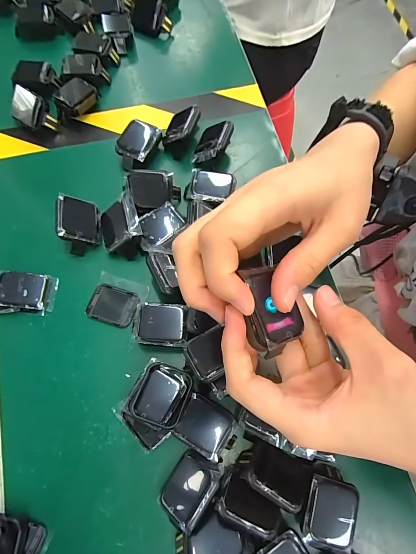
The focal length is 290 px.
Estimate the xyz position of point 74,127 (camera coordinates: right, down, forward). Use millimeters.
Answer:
(-142, -147, 349)

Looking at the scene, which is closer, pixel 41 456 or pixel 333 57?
pixel 41 456

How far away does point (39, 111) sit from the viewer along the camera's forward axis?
331 millimetres

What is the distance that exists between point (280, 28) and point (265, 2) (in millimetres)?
55

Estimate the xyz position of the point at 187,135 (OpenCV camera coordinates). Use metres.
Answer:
(-0.020, -0.127, 0.316)

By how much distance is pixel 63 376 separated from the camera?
226mm

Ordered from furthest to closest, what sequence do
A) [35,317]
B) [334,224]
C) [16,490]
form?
[35,317] > [16,490] > [334,224]

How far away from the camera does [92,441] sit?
202mm

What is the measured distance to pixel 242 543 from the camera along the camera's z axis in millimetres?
157

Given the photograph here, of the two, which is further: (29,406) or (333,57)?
(333,57)

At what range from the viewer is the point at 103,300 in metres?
0.255

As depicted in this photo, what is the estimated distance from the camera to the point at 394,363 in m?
0.126

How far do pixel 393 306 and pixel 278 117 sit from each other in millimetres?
689

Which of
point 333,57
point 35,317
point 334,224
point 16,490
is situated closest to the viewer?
point 334,224

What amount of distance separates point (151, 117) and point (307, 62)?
583 millimetres

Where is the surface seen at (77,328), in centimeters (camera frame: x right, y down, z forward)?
(-11.2, 5.1, 24.5)

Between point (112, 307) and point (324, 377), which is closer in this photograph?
point (324, 377)

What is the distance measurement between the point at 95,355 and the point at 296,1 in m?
0.754

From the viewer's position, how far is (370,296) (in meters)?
0.357

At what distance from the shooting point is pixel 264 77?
0.761 m

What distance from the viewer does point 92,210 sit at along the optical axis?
28.7 cm

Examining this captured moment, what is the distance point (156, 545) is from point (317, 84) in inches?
73.33

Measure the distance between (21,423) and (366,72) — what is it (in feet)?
6.539
